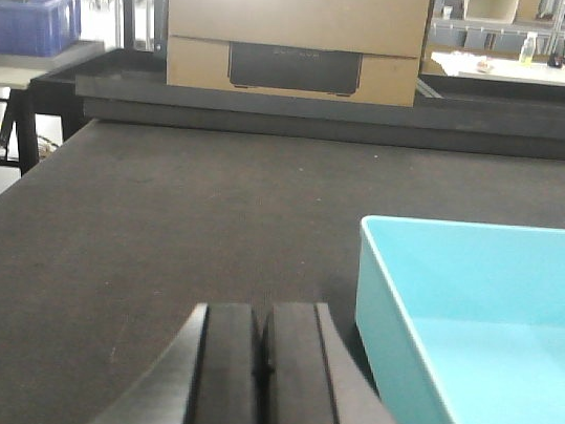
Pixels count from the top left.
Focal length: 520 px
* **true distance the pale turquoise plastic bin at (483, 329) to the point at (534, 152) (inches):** 24.1
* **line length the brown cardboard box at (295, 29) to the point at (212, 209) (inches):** 16.4
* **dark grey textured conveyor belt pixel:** (170, 214)
